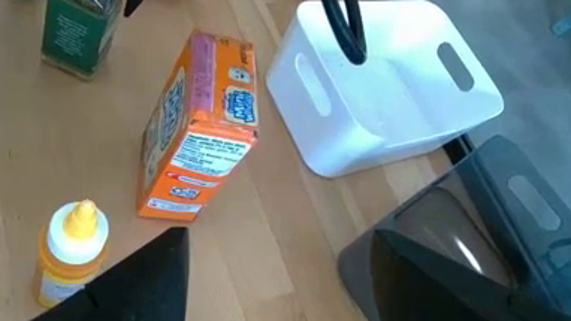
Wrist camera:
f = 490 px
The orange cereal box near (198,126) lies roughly 15cm from the fingertips.
